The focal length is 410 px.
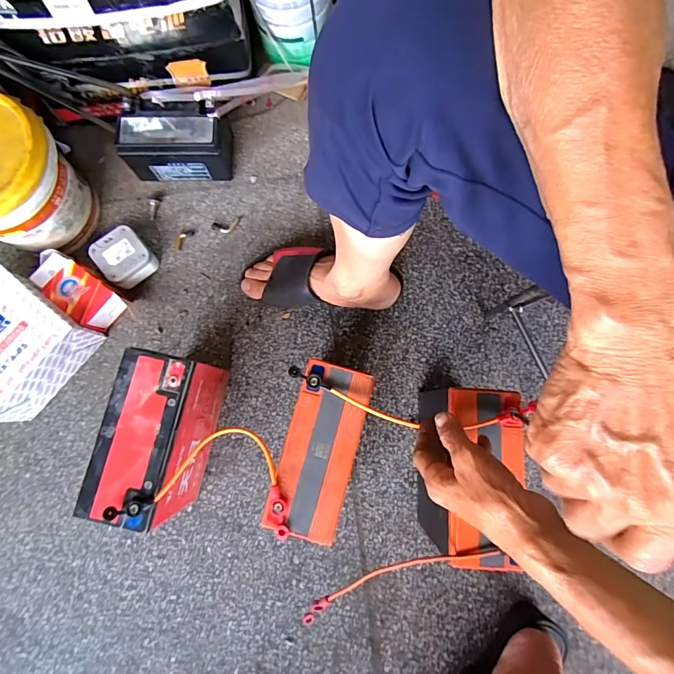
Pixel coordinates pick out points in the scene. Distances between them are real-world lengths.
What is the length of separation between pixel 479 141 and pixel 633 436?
161 mm

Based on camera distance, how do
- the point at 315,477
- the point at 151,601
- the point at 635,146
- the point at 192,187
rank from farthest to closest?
the point at 192,187
the point at 151,601
the point at 315,477
the point at 635,146

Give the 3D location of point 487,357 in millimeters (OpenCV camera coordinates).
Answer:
(227, 31, 624)

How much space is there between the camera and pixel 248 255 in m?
0.633

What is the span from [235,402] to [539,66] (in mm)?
530

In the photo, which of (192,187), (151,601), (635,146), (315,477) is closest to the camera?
(635,146)

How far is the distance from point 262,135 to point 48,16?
29.8cm

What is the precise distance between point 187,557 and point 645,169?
633 mm

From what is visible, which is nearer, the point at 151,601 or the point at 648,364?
the point at 648,364

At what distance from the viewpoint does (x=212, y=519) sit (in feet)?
1.876

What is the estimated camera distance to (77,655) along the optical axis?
21.23 inches

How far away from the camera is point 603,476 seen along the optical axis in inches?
7.54

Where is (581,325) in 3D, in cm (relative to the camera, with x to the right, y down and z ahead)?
(11.4, -0.6, 19.3)

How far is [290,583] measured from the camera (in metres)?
0.561

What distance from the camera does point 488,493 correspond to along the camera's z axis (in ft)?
0.964

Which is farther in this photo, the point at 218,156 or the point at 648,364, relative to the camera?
the point at 218,156

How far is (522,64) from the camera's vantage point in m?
0.181

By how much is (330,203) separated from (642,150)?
0.659 ft

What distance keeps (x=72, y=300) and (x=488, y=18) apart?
0.573 metres

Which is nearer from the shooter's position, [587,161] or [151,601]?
[587,161]

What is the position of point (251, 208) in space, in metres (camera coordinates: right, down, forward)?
(-0.138, -0.206, 0.643)

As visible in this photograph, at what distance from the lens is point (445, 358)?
621 mm

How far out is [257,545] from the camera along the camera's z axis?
569mm
